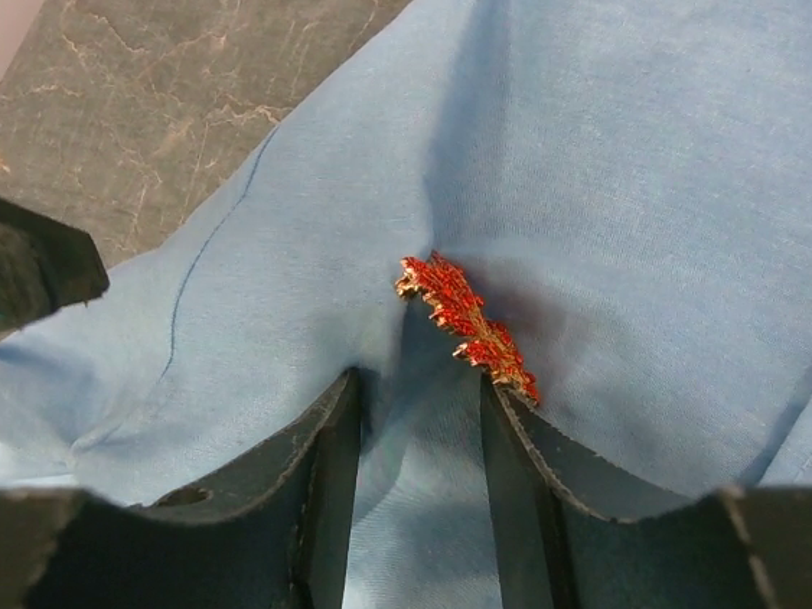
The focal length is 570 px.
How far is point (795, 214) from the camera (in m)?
0.121
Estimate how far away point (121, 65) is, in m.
0.282
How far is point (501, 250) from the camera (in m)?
0.154
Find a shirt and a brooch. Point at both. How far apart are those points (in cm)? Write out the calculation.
Shirt: at (662, 150), depth: about 13.7 cm
Brooch: at (466, 323), depth: about 13.5 cm
Offset across the image: about 6.4 cm
Depth offset = 13.7 - 13.5 = 0.2 cm
Total distance = sqrt(offset across the image^2 + depth offset^2) = sqrt(6.4^2 + 0.2^2) = 6.4 cm
